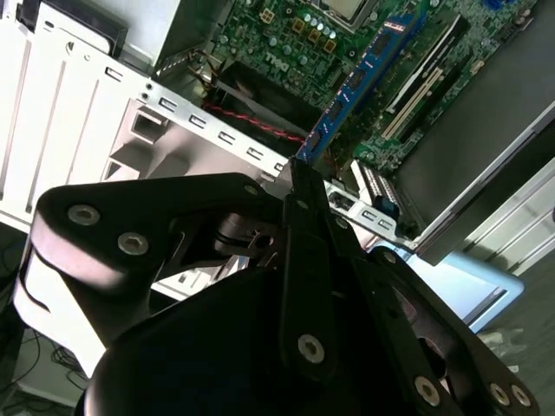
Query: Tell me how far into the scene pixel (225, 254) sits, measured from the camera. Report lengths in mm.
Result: 110 mm
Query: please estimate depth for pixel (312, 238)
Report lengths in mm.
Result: 98 mm
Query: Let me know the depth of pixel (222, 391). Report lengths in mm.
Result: 58 mm
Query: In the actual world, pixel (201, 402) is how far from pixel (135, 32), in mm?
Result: 230 mm
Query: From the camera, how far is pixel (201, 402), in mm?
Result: 55 mm
